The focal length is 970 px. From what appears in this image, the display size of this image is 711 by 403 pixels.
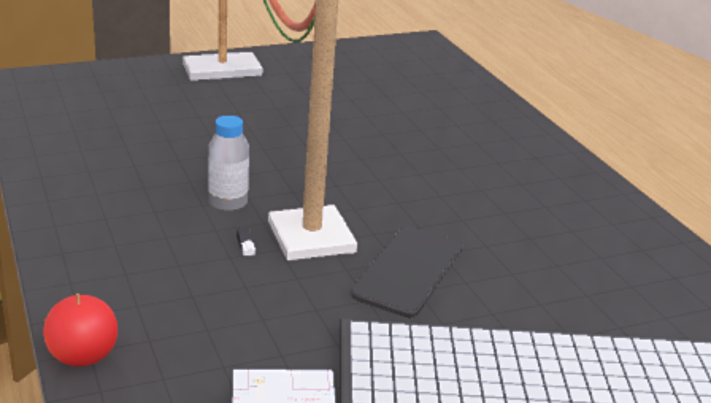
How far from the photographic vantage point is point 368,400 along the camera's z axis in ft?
2.706

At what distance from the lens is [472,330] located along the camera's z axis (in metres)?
0.921

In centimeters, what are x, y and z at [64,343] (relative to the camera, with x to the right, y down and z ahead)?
(-25.0, 12.2, 82.1)

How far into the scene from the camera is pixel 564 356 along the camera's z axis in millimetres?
899

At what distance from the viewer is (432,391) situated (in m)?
0.842

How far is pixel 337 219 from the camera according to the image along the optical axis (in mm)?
1074

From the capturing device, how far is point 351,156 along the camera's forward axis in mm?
1236

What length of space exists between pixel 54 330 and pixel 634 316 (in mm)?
563

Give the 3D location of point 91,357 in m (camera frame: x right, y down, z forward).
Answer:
(-0.230, 0.136, 0.832)

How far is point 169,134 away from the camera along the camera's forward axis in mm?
1250

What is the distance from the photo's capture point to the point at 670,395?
34.03 inches

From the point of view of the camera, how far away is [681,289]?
1.038m

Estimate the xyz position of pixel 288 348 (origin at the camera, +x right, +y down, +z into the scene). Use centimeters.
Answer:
(-6.3, 13.7, 90.1)
